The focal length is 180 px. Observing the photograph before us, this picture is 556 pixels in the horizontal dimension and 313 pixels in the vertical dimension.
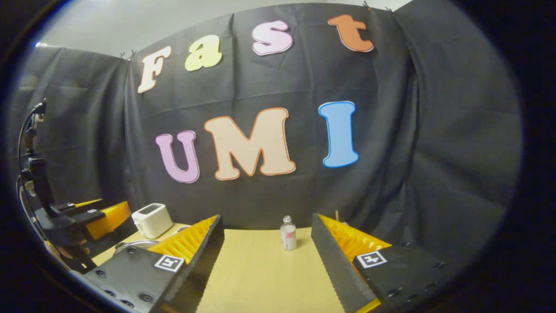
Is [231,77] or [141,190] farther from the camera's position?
[141,190]

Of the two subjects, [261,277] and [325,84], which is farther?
[325,84]

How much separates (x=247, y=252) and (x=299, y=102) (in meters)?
0.790

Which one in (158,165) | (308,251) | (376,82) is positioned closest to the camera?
(308,251)

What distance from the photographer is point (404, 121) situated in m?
0.724

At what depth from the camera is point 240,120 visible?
748 millimetres

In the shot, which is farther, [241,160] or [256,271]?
[241,160]

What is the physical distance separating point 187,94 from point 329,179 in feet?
2.788

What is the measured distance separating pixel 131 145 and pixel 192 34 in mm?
883

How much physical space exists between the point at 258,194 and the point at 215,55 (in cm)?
82.3

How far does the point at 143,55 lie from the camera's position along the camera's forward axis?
0.690 m

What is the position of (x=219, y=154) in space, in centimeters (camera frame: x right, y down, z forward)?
(-27.5, -0.8, 77.7)

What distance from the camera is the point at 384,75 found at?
682 mm

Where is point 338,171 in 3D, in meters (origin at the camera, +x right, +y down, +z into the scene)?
(0.284, 0.082, 0.781)

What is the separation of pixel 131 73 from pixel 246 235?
139.4 cm

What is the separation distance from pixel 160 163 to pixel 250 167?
544mm

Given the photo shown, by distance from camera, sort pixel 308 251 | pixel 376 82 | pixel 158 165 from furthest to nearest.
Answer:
pixel 158 165 → pixel 376 82 → pixel 308 251

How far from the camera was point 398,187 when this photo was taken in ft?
2.593

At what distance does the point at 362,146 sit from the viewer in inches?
29.66

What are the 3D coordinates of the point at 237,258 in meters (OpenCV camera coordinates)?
(-0.160, 0.495, 0.598)

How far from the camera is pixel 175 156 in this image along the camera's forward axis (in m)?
0.800

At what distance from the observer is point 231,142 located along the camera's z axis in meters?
0.765

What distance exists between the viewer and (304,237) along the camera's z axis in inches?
29.15
